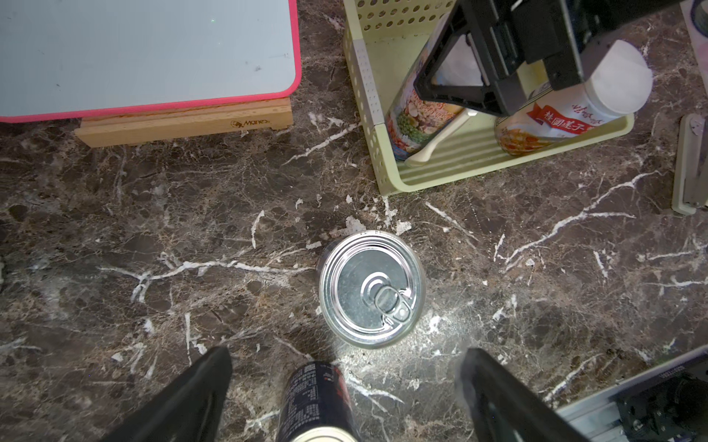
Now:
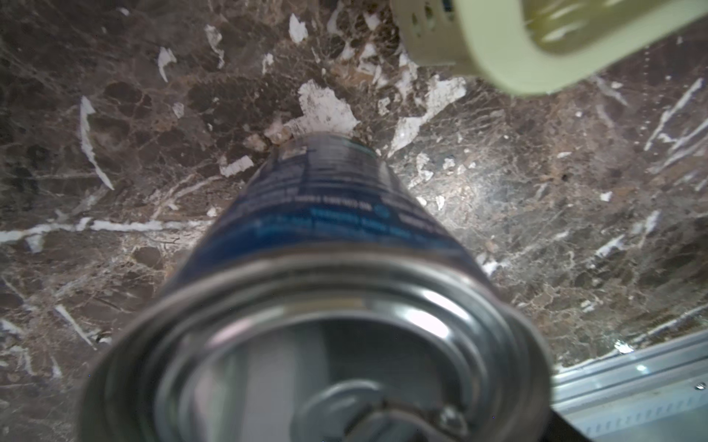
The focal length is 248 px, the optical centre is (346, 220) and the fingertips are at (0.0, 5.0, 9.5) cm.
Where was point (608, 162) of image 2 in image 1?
[480, 265]
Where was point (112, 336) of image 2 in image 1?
[205, 343]
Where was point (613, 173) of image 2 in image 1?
[484, 271]
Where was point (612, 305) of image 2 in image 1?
[517, 361]
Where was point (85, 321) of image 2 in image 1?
[196, 327]
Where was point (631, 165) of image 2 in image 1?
[490, 268]
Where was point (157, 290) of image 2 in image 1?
[249, 310]
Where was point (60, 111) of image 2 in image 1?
[250, 213]
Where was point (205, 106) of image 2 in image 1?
[308, 219]
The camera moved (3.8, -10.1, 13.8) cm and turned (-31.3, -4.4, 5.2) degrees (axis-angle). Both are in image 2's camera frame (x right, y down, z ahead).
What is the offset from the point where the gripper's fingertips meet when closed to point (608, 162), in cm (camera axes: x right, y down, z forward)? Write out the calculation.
In image 1: (480, 265)
Lens distortion: small
Without the rotation = (480, 265) rotated by (31.3, 4.4, -5.2) degrees = (514, 108)
Parallax in x = 514 − 608 = -94 px
Pixels from centre = 514 − 346 = 168 px
Depth = (focal length × move right − pixels from centre × move ahead) ÷ parallax = (248 × 3.8 − 168 × 13.8) ÷ (-94) = (942.4 − 2318.4) ÷ (-94) = -1376 ÷ (-94) = 14.6 cm
Right of the camera ≈ 15.6 cm
Down from the camera ≈ -3.2 cm
From the fingertips = (right, down, depth) − fingertips = (15.6, -3.2, 14.6) − (0.0, 5.0, 9.5) = (15.6, -8.2, 5.1) cm
Between the fingers? no
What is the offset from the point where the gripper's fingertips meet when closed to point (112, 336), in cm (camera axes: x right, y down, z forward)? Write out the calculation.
In image 1: (205, 343)
Lens distortion: small
Without the rotation = (205, 343) rotated by (31.3, 4.4, -5.2) degrees = (247, 207)
Parallax in x = 247 − 112 = 135 px
Pixels from centre = 247 − 346 = -99 px
Depth = (focal length × move right − pixels from centre × move ahead) ÷ parallax = (248 × 3.8 − (-99) × 13.8) ÷ 135 = (942.4 − (-1366.2)) ÷ 135 = 2308.6 ÷ 135 = 17.1 cm
Right of the camera ≈ -16.1 cm
Down from the camera ≈ 7.5 cm
From the fingertips = (right, down, depth) − fingertips = (-16.1, 7.5, 17.1) − (0.0, 5.0, 9.5) = (-16.1, 2.5, 7.6) cm
Between the fingers? no
